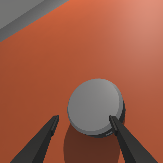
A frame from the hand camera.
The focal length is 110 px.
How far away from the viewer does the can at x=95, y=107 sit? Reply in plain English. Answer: From where the picture was taken, the can at x=95, y=107 is about 14.7 centimeters away.
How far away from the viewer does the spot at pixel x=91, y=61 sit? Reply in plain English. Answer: From where the picture was taken, the spot at pixel x=91, y=61 is about 24.9 centimeters away.
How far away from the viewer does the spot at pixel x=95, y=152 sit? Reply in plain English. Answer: From where the picture was taken, the spot at pixel x=95, y=152 is about 15.1 centimeters away.
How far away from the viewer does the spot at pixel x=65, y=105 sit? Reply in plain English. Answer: From where the picture was taken, the spot at pixel x=65, y=105 is about 21.5 centimeters away.
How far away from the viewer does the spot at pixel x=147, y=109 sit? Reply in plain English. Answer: From where the picture was taken, the spot at pixel x=147, y=109 is about 15.0 centimeters away.
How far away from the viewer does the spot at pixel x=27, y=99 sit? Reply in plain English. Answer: From where the picture was taken, the spot at pixel x=27, y=99 is about 27.8 centimeters away.
